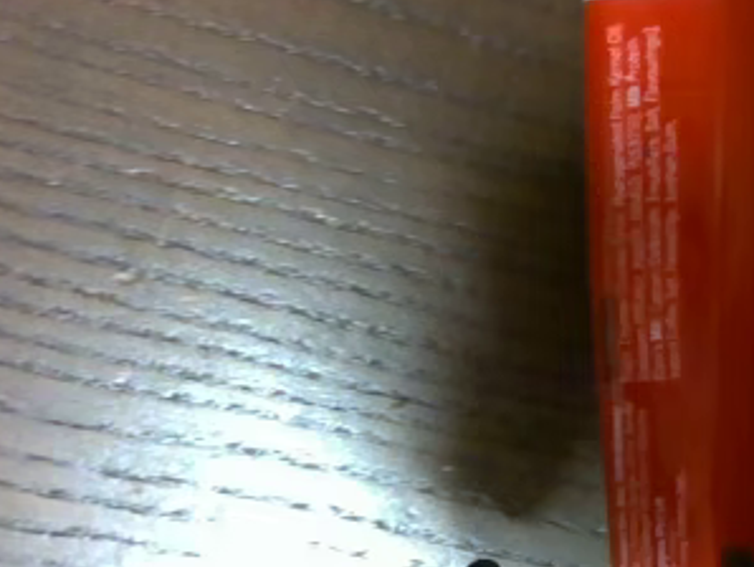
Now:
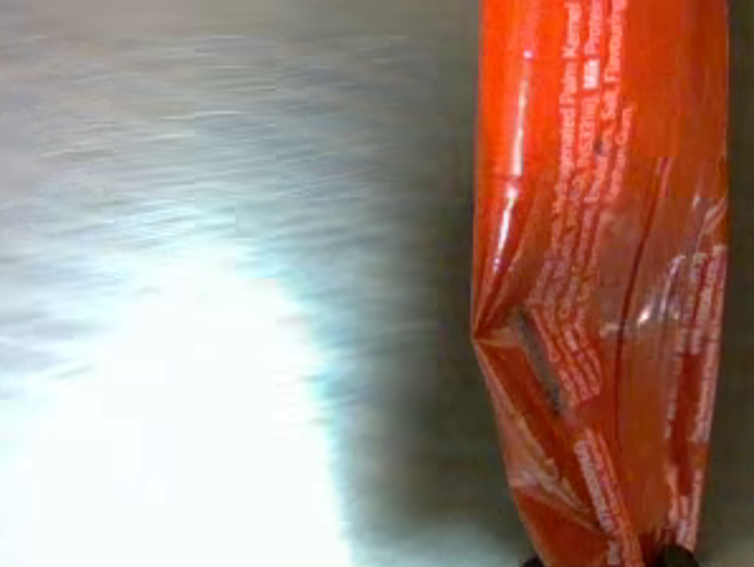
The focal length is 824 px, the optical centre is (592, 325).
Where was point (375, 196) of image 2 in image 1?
[406, 363]
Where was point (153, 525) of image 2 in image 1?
out of view
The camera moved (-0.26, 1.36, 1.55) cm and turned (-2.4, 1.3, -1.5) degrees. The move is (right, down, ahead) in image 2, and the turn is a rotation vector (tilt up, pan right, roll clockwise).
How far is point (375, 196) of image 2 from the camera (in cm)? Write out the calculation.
Match in image 1: (406, 363)
Lens distortion: small
Without the rotation = (406, 363) rotated by (2.4, -1.3, 1.5) degrees = (386, 323)
Disparity in y = 323 - 196 = 127 px
Pixels from centre = 323 - 325 = -2 px
Depth = (focal length * move down - pixels from centre * move ahead) / disparity = (824 * 1.36 - (-2) * 1.55) / 127 = (1120.64 - (-3.1)) / 127 = 1123.74 / 127 = 8.8 cm
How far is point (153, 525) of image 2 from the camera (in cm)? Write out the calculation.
Match in image 1: out of view, so can't triangulate
Depth by eye ~ 9.5 cm
